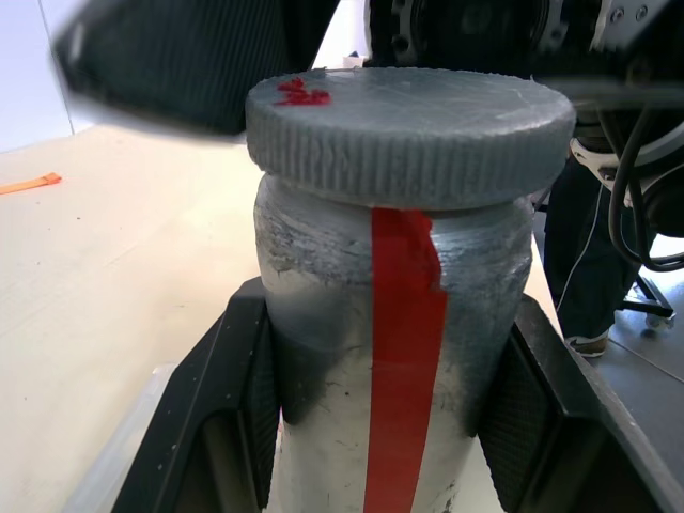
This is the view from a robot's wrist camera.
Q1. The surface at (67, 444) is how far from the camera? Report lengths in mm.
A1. Approximately 221 mm.

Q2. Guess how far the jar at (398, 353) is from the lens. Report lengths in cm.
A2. Approximately 6.1 cm.

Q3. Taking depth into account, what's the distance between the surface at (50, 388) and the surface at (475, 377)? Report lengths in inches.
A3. Approximately 11.0 in.

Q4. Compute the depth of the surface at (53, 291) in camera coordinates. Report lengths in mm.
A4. Approximately 335 mm.

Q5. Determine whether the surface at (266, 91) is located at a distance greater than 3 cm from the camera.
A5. Yep.

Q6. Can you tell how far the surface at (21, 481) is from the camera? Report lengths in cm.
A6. Approximately 20.3 cm.

